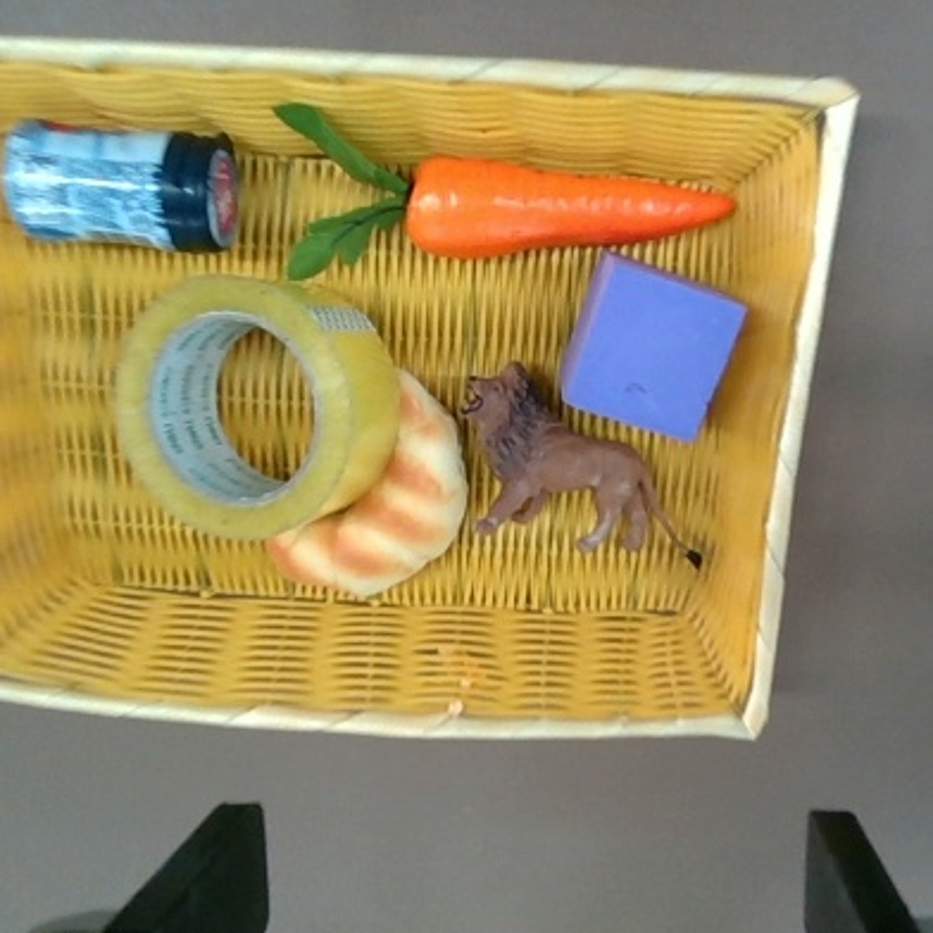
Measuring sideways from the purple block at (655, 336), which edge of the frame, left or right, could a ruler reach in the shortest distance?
right
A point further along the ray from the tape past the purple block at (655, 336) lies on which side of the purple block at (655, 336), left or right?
right
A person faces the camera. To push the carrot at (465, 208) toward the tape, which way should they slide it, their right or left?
right
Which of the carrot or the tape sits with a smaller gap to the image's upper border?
the carrot
